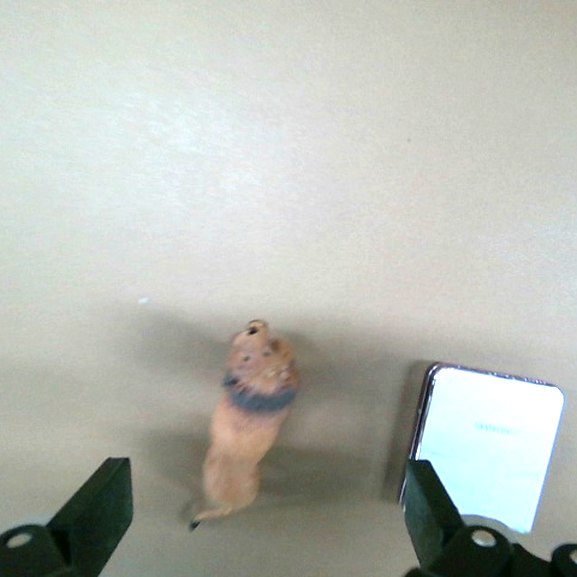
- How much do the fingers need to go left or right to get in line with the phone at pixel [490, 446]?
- 11.3 centimeters to the right
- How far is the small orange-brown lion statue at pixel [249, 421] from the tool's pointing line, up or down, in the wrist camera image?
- 0.1 centimeters up
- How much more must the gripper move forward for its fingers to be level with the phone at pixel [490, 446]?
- 8.3 centimeters
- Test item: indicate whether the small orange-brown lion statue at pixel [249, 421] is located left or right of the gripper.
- left
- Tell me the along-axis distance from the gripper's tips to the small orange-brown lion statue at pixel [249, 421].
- 4.5 centimeters
